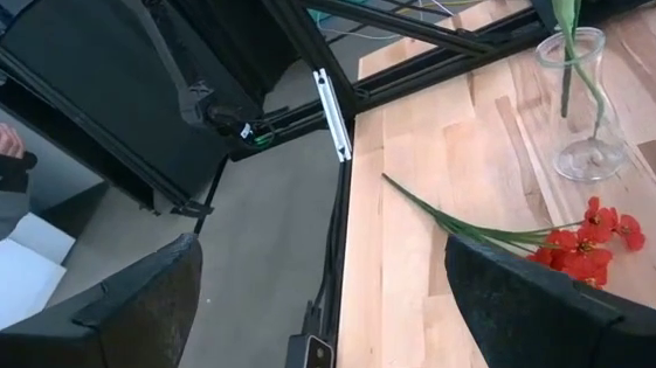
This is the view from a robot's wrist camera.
<question>Which side of the vase are the jaws on in the picture, left or right?</question>
<answer>left</answer>
<question>To narrow the gripper's gap from the orange flower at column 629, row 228, is a move to the left or to the right needed?</question>
<answer>right</answer>
<question>Answer up or down. In the frame, which way is the orange flower from the vase?</question>
<answer>down</answer>
